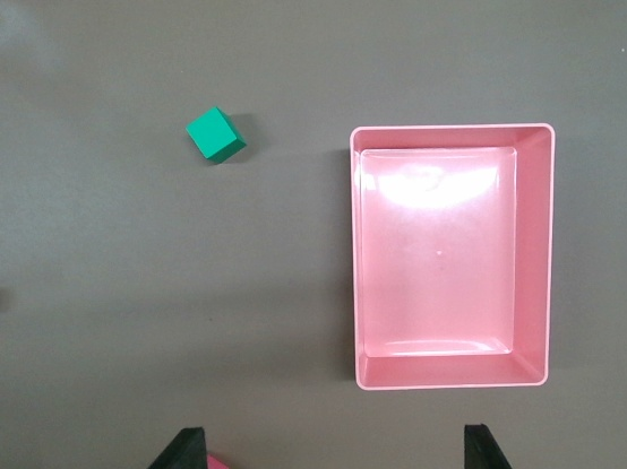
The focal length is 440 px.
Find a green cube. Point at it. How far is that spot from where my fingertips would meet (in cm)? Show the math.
Where the fingertips would meet: pixel (336, 432), depth ≈ 16.4 cm
Green cube: pixel (215, 135), depth ≈ 55.9 cm
Ahead = object depth − fingertip depth = 55.9 − 16.4 = 39.5 cm
Right of the fingertips ≈ -18.1 cm
Down from the fingertips ≈ -23.7 cm
Straight-line distance = √(ahead² + right² + down²) = √(39.5² + (-18.1)² + (-23.7)²) = 49.5 cm
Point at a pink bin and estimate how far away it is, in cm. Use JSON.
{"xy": [454, 200], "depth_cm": 61.8}
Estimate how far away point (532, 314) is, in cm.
58.5
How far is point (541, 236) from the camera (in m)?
0.553
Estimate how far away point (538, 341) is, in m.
0.570
